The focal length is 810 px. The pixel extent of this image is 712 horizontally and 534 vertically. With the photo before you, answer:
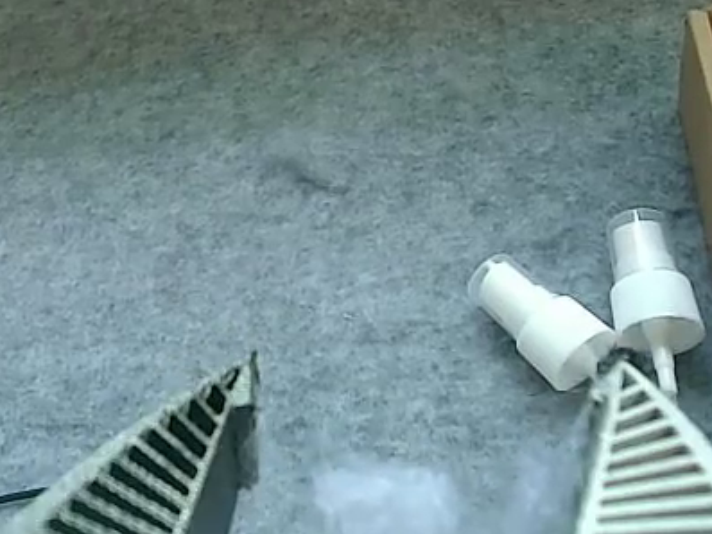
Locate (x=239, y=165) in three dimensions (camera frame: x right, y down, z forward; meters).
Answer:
(-0.046, -0.040, 0.319)

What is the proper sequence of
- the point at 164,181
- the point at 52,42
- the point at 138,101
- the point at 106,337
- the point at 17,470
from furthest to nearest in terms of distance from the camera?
1. the point at 52,42
2. the point at 138,101
3. the point at 164,181
4. the point at 106,337
5. the point at 17,470

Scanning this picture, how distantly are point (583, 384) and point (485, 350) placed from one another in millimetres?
30

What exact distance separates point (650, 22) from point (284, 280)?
0.590 feet

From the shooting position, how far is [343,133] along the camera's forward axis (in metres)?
0.32

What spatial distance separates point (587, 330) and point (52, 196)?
0.22 metres

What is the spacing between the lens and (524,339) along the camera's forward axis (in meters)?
0.23

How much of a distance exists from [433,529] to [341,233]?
11.0 cm

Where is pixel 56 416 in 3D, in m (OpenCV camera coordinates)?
(-0.098, 0.049, 0.260)

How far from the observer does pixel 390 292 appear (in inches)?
10.62

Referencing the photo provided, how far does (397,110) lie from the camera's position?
324 mm

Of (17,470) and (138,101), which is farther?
(138,101)

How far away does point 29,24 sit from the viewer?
0.41 m

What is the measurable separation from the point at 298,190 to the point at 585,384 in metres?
0.13

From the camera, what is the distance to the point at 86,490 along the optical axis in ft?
0.32

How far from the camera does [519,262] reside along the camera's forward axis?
0.27 meters

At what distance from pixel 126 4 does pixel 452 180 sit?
8.27 inches

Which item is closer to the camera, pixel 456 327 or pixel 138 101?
pixel 456 327

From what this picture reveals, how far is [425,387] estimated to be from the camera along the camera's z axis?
9.72 inches

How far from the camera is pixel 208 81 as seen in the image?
1.163 feet

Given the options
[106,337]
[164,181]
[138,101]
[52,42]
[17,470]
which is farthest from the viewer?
[52,42]

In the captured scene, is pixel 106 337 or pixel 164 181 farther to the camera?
pixel 164 181

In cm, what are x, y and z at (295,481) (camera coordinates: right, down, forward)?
(-1.8, 6.2, 23.4)
